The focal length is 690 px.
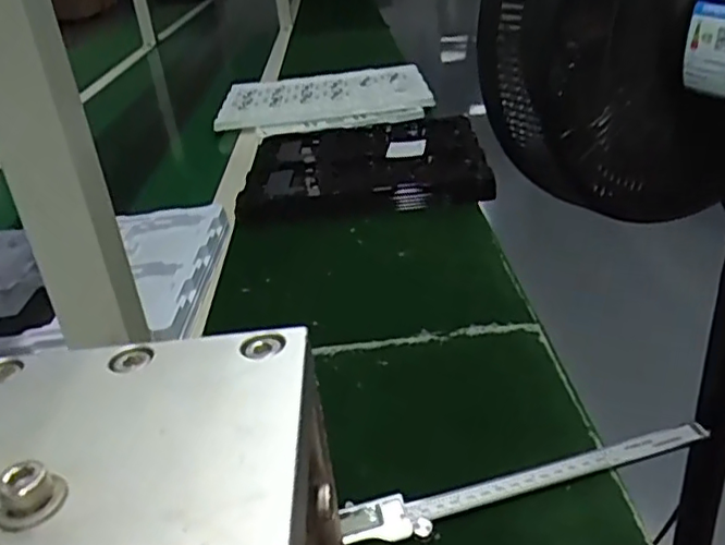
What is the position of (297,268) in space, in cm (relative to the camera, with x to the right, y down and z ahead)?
(-6.7, -0.4, 70.5)

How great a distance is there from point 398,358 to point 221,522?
447 millimetres

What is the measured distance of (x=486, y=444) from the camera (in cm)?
49.1

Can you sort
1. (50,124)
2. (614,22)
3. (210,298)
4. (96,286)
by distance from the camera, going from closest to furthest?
(50,124) < (96,286) < (614,22) < (210,298)

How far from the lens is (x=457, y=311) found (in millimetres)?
641

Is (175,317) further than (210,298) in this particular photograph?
No

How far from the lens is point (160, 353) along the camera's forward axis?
6.10 inches

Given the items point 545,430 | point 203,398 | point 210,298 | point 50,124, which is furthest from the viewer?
point 210,298

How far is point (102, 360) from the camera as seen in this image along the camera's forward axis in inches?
6.10

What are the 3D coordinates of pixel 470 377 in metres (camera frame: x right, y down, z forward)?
(0.083, 0.081, 0.526)

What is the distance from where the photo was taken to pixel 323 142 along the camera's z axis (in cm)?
100.2

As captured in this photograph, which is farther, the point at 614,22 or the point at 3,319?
the point at 3,319

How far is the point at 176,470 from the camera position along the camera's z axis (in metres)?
0.122

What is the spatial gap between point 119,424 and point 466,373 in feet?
1.373

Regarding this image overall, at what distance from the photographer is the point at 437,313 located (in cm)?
65.0

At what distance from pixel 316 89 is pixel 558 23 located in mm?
815

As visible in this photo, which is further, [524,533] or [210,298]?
[210,298]

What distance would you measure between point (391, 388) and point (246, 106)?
34.14 inches

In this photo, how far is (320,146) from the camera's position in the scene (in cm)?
99.1

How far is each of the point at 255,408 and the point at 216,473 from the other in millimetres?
16

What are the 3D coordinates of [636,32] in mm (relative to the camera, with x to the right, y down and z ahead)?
(224, -196, 560)

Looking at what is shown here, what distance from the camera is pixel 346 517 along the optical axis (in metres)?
0.407

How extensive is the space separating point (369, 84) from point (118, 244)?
3.055 feet
